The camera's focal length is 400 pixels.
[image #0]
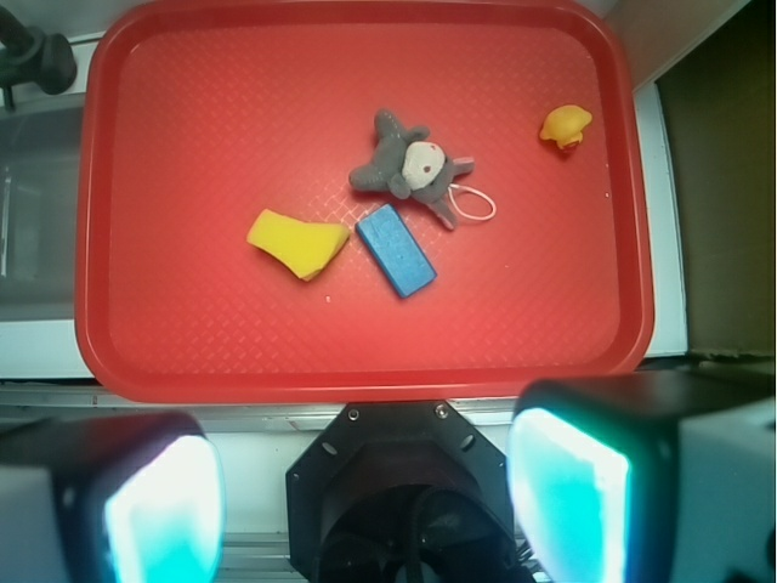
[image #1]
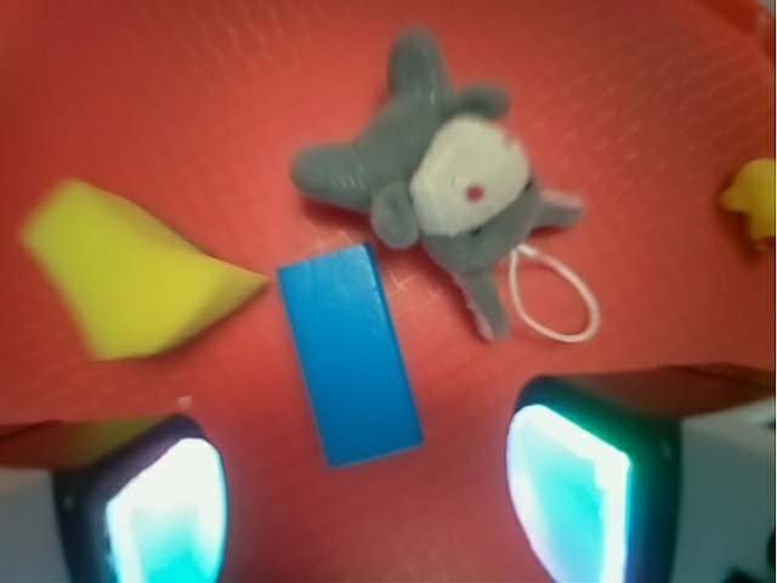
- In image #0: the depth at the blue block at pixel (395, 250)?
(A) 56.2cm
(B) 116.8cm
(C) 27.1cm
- (C) 27.1cm
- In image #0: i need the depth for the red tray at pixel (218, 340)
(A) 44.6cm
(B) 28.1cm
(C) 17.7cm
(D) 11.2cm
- (B) 28.1cm
